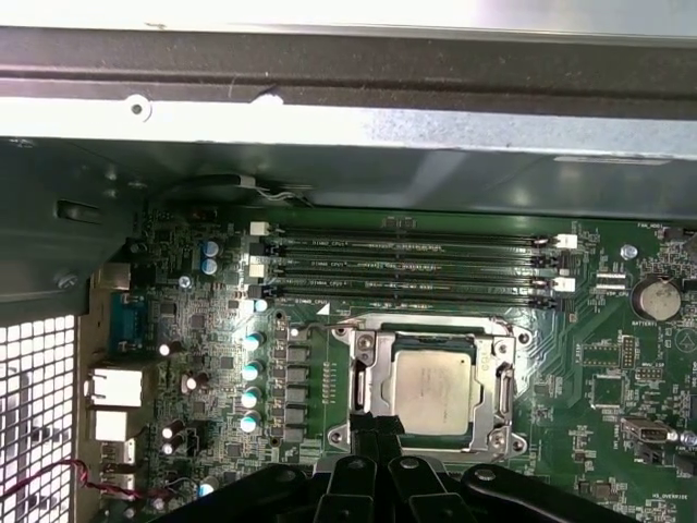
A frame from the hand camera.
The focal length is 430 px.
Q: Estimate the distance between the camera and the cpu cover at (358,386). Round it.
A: 9 inches
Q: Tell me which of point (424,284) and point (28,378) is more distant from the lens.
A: point (424,284)
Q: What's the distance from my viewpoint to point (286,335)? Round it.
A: 9 inches
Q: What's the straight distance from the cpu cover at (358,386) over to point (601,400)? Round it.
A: 5 inches
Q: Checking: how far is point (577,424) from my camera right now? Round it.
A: 9 inches
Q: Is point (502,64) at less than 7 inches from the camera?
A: yes
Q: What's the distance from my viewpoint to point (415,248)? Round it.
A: 9 inches
